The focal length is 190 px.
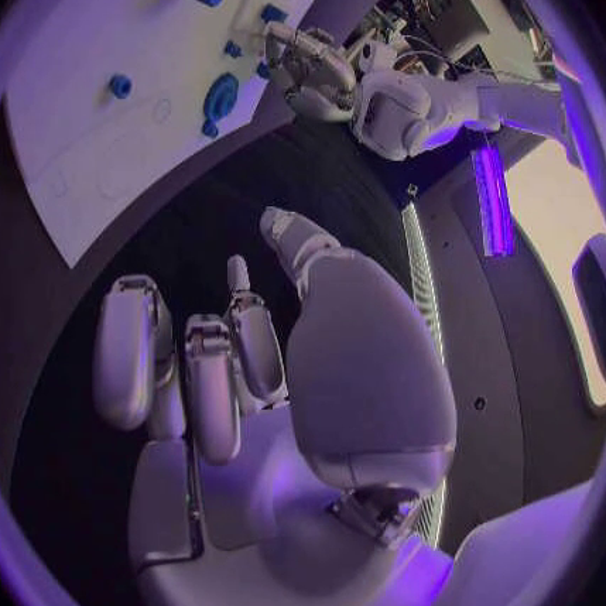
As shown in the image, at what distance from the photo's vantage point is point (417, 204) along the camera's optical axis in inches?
99.37

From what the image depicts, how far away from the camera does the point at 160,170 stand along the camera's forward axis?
18.8 centimetres

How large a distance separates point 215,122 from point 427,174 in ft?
10.456

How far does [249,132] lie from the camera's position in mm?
394

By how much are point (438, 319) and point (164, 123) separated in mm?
1961

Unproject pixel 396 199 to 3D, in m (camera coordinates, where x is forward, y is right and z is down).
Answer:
(2.750, 1.540, -1.334)

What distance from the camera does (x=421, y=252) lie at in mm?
2033

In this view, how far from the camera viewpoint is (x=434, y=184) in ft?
7.636

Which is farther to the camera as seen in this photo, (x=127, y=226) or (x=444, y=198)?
(x=444, y=198)

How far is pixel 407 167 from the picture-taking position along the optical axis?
2365 millimetres

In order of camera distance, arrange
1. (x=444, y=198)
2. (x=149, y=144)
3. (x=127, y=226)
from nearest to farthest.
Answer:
(x=149, y=144), (x=127, y=226), (x=444, y=198)

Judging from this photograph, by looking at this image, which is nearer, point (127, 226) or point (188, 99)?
point (188, 99)

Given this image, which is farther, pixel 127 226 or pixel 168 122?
pixel 127 226

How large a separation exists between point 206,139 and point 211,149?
0.178 feet

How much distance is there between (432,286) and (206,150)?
207.6cm

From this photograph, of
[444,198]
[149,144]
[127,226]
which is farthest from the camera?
[444,198]

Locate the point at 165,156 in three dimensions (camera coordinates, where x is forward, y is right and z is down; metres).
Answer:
(0.181, -0.178, -0.155)

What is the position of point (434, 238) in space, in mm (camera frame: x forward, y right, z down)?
(1961, 1599, -615)

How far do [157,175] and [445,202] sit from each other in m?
2.901

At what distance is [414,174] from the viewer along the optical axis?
2.381 m

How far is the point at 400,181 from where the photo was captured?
8.323 ft

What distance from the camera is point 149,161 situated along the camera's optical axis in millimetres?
157

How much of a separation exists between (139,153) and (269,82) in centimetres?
30.1
